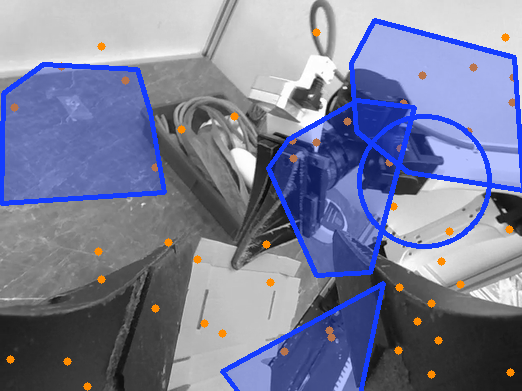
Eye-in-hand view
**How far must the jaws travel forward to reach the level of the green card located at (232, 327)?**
2.4 centimeters

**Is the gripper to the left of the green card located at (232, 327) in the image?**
nope

